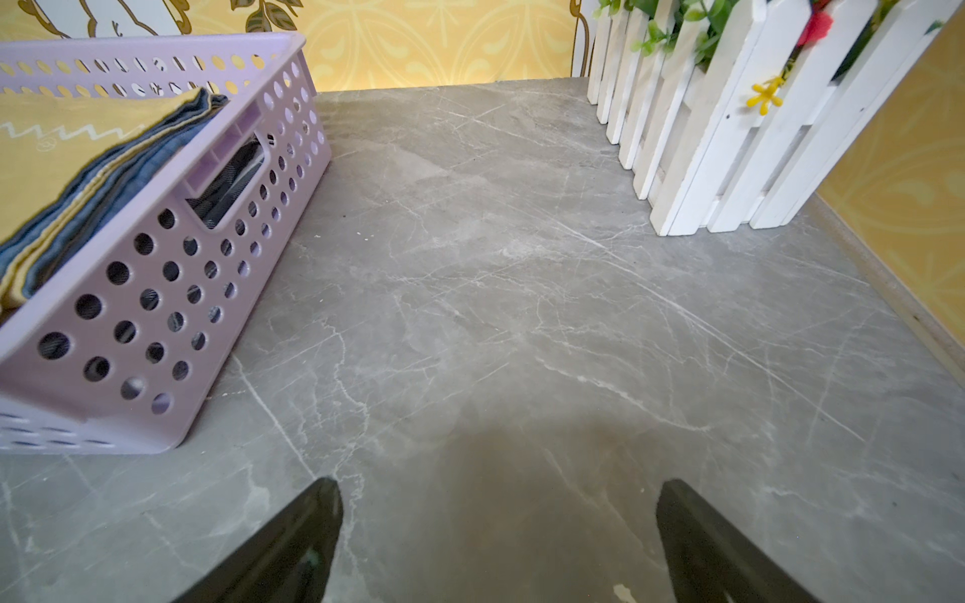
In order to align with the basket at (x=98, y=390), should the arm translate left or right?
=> Left.
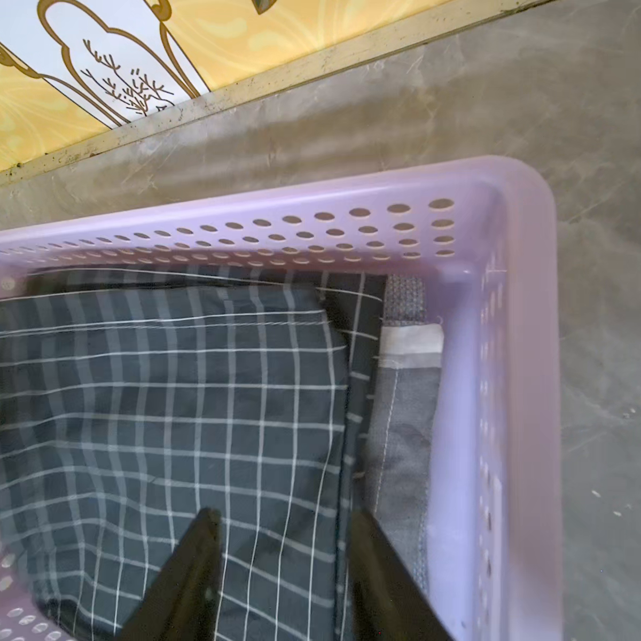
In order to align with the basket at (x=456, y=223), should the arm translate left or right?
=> Right.
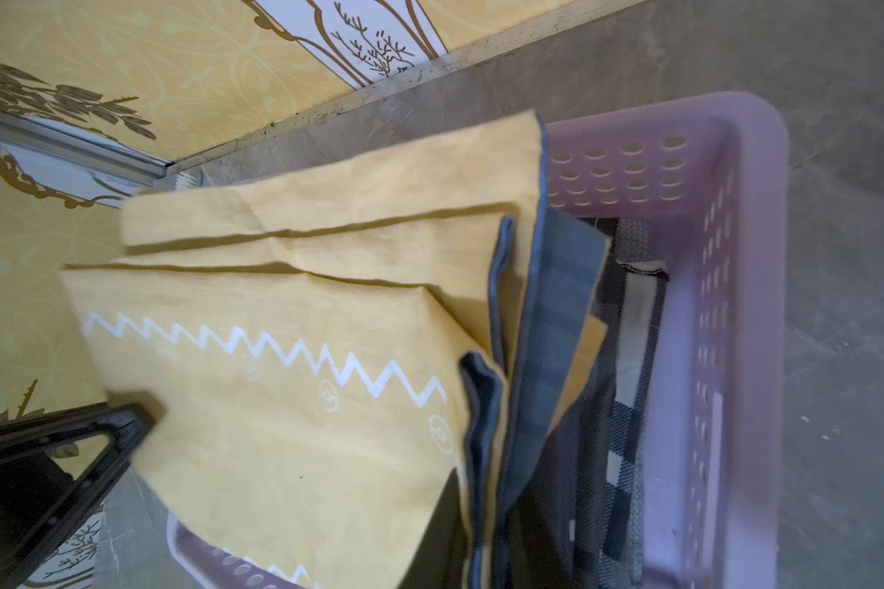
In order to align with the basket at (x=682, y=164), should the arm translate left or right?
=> Right.
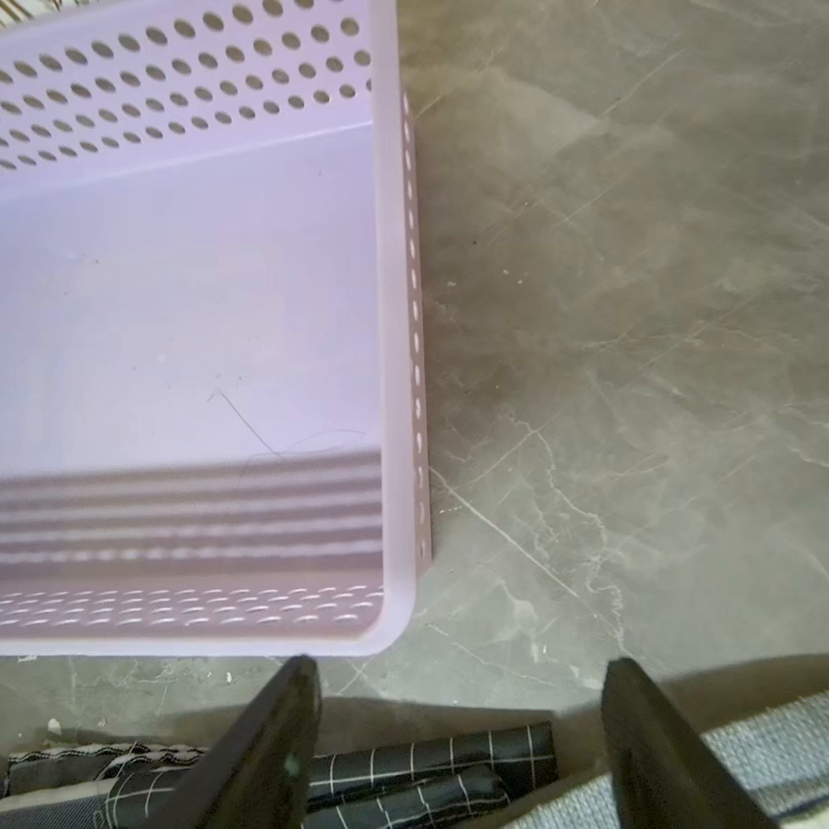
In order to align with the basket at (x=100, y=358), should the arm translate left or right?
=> Left.
